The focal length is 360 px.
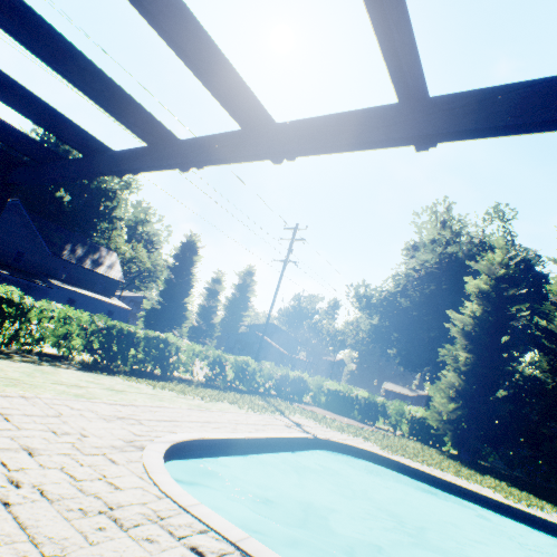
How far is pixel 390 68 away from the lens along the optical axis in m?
1.23

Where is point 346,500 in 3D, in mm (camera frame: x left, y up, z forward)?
(-2395, -7778, 12119)

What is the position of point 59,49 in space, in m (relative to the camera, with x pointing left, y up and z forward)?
(1.07, 1.12, 1.84)

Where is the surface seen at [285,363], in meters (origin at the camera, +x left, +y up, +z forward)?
(-1.49, -17.34, 71.88)

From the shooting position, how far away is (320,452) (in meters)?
12.1

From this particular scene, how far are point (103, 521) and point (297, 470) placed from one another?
29.1 ft

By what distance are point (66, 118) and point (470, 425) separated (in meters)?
21.4

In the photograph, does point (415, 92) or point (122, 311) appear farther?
point (122, 311)

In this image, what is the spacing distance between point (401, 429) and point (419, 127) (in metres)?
24.4

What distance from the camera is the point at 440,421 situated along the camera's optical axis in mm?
18685

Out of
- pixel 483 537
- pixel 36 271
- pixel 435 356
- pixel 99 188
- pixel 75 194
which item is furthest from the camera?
pixel 99 188

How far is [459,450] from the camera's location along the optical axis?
19773 millimetres

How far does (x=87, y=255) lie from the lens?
50.9m

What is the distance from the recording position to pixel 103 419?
281 inches

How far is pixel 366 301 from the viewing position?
125ft

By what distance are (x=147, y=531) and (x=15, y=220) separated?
48848 mm

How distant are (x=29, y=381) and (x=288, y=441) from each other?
274 inches

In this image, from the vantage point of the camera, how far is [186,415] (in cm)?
962

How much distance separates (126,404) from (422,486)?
9642 millimetres

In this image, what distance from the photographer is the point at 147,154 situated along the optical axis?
2264 mm

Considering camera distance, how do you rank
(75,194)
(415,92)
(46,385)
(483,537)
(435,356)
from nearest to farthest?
1. (415,92)
2. (46,385)
3. (483,537)
4. (435,356)
5. (75,194)

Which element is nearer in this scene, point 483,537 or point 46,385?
point 46,385

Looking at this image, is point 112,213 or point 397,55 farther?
point 112,213
